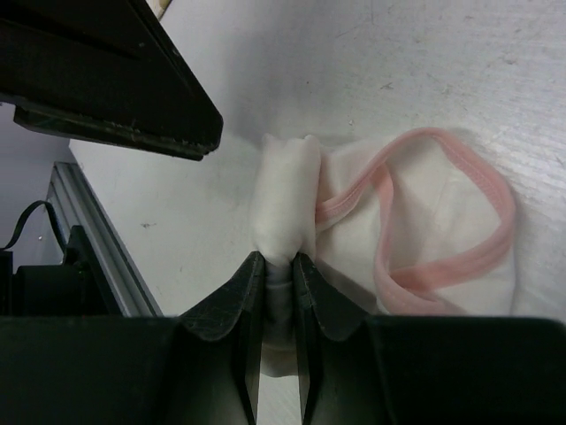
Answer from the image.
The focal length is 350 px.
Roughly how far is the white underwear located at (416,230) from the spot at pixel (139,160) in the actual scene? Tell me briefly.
Looks like 269 mm.
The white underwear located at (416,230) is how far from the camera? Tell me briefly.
Approximately 121 mm.
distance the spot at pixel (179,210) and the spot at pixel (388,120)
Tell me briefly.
~169 mm
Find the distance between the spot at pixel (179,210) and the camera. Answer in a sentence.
It's about 254 mm away.
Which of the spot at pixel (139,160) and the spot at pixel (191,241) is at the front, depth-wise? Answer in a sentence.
The spot at pixel (191,241) is the nearer one.
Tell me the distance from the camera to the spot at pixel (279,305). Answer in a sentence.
I'd estimate 129 mm.
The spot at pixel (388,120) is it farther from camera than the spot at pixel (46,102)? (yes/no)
Yes.
